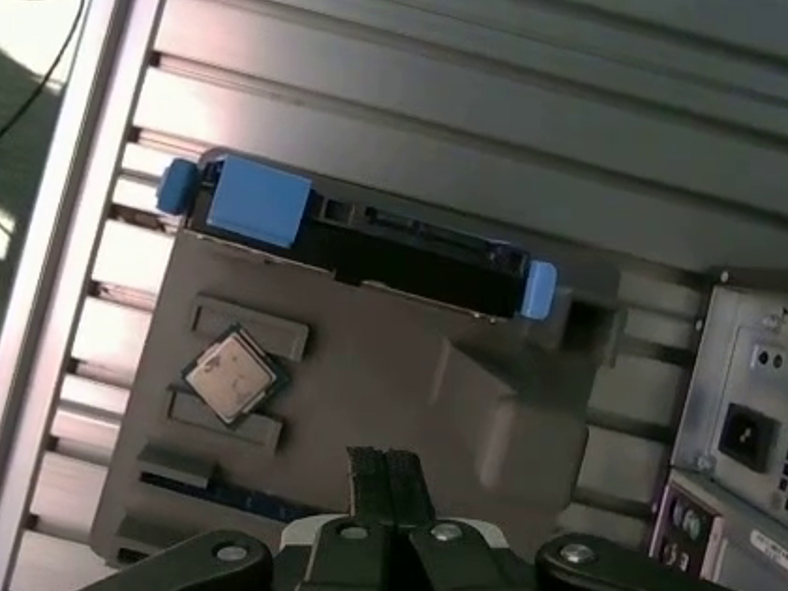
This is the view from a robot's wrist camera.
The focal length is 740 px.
Q1. In this image, is the square silver processor chip at <231, 376> narrower than 2 cm? Answer in JSON.
A1. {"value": false}

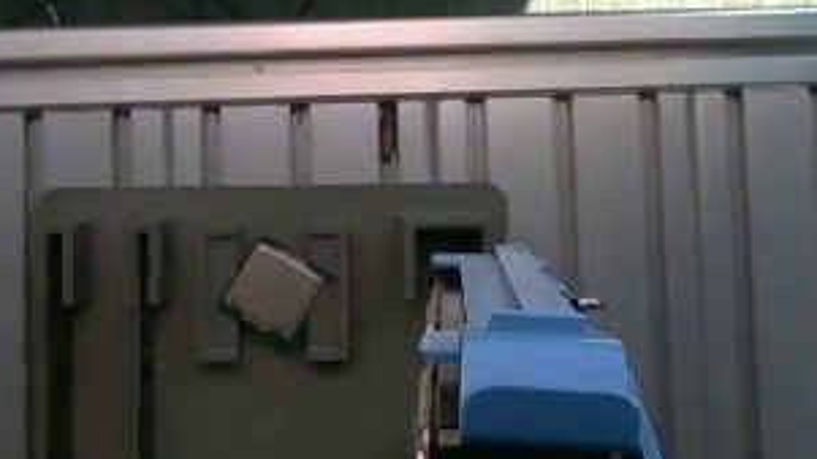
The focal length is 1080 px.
Q2. In this image, is the small chip at <275, 286> narrower than 2 cm? Answer in JSON.
A2. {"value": false}

